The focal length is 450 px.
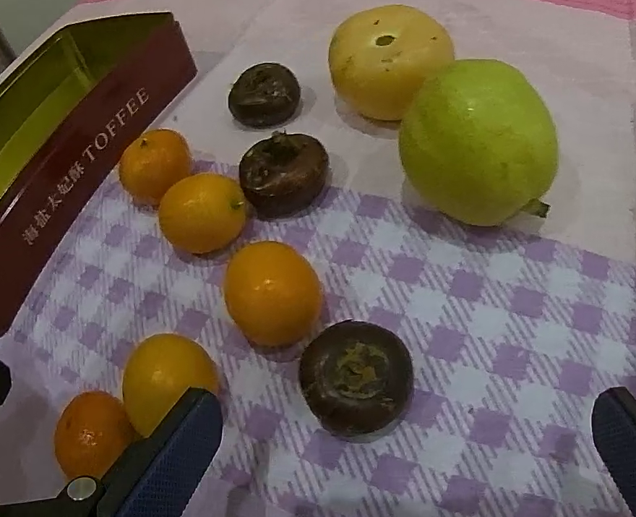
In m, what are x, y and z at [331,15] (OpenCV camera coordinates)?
(0.003, -0.187, 0.310)

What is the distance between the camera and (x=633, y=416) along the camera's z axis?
0.246 feet

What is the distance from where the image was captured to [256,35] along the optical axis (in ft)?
1.025

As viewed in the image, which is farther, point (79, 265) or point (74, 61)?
point (74, 61)

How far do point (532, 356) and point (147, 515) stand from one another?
0.454 ft

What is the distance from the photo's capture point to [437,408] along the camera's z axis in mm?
148

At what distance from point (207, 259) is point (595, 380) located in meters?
0.174

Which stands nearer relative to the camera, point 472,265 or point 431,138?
point 431,138

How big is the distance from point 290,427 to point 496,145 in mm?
125

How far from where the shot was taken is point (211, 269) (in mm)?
202

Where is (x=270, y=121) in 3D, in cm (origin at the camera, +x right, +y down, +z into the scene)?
(-2.8, -7.5, 23.9)

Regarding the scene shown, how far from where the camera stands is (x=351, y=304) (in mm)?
177

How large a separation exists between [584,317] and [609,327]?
0.038 feet

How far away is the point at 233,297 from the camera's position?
158 mm

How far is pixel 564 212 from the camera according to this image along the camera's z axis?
178 millimetres

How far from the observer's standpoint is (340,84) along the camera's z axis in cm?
21.3

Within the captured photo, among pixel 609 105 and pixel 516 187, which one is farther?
pixel 609 105
